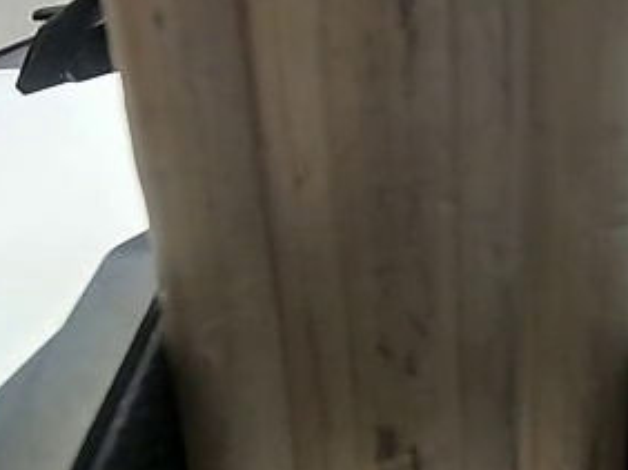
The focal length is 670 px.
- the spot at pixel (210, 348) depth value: 2.5 in
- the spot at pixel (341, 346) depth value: 2.4 in
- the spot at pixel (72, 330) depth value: 2.7 in
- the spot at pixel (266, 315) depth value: 2.4 in
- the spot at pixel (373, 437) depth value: 2.6 in
